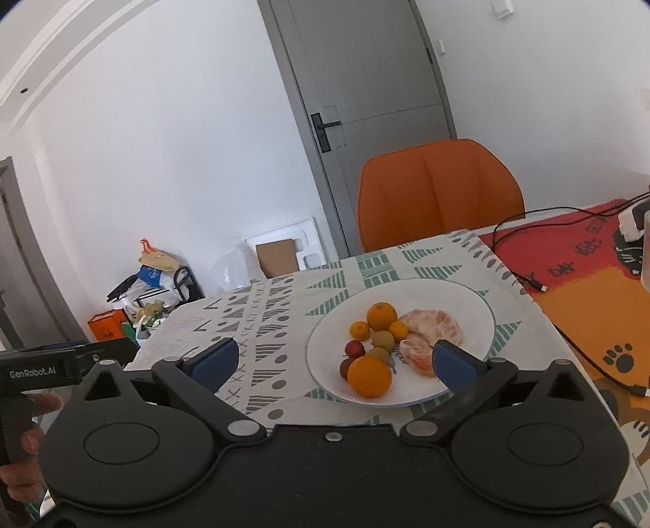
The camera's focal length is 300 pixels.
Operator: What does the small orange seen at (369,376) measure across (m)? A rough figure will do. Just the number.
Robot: 0.04
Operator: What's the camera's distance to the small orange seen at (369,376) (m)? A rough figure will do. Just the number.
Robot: 0.27
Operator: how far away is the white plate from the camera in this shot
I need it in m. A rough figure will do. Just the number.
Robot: 0.31
